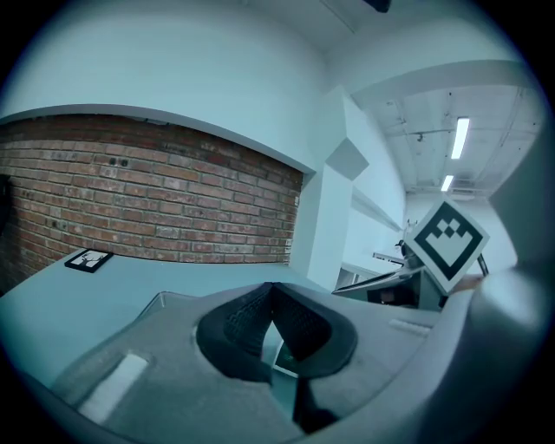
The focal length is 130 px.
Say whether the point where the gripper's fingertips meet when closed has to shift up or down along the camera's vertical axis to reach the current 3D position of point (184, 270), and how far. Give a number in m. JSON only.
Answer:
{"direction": "down", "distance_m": 0.179}

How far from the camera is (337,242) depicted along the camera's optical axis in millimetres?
949

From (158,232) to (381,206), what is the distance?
8.408ft

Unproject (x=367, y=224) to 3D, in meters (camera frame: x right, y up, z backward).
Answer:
(1.453, -0.060, -1.824)

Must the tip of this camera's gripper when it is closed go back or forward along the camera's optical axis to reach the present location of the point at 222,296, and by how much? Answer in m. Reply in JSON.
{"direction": "back", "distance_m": 0.030}

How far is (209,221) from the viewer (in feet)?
2.118

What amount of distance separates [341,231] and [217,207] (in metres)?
0.894

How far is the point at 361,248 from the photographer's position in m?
1.778

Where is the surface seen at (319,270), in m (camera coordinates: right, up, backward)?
(0.313, -0.353, -0.869)

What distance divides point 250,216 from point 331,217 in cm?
56.1

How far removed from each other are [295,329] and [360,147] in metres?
1.099

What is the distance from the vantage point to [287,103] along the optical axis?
0.670 metres

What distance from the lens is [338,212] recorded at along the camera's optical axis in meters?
0.923

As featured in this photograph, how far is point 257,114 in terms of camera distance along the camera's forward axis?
22.68 inches

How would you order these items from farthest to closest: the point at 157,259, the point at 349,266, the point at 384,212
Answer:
the point at 384,212 > the point at 349,266 > the point at 157,259

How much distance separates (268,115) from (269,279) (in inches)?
34.82

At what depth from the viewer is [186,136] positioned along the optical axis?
52.3 centimetres

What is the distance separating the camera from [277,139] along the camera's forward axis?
66.1 centimetres

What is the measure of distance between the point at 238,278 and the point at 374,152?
228.6 cm

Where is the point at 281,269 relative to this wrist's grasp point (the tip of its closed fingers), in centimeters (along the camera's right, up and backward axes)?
(3.1, -25.9, -69.3)

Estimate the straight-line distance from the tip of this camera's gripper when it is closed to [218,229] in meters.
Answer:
0.647

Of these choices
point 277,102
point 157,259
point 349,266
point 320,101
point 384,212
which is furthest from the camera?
point 384,212

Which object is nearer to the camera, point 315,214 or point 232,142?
point 232,142

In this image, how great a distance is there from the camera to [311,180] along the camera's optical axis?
0.883 m

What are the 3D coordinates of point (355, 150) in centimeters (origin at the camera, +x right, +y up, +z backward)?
(54.9, 48.3, -75.7)

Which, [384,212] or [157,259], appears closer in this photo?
[157,259]

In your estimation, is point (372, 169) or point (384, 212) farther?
point (384, 212)
